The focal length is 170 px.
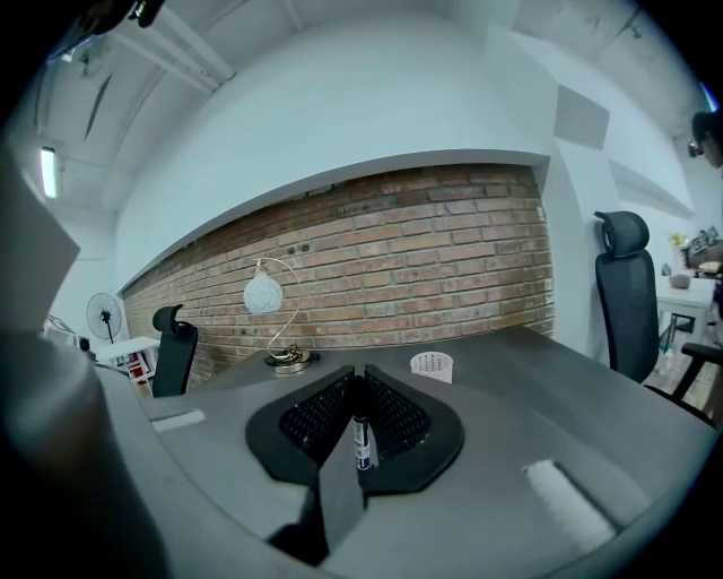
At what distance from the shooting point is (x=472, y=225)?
1.847 feet

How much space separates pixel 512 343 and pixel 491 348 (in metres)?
0.085

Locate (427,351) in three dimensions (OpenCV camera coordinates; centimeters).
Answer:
(22.9, 23.5, 54.7)

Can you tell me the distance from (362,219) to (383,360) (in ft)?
1.714

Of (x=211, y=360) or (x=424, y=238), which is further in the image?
(x=211, y=360)

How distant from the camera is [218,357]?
0.859 meters

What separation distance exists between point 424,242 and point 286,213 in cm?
60.5

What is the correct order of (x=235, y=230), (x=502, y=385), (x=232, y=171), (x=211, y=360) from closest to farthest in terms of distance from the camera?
1. (x=502, y=385)
2. (x=232, y=171)
3. (x=235, y=230)
4. (x=211, y=360)

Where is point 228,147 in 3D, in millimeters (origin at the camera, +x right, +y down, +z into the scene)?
(-690, -705, 601)

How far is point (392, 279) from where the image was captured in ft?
2.084

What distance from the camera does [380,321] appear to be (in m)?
0.653

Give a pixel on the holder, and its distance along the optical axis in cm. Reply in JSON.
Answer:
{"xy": [429, 365], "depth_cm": 34.2}

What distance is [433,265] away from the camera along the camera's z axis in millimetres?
603

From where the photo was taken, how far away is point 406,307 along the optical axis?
63.2 cm

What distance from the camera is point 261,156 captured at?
1.848 feet

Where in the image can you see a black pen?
[362, 435]

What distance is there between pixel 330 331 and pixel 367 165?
0.652 m

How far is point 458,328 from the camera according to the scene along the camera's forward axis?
0.597m

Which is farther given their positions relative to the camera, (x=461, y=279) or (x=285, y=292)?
(x=285, y=292)
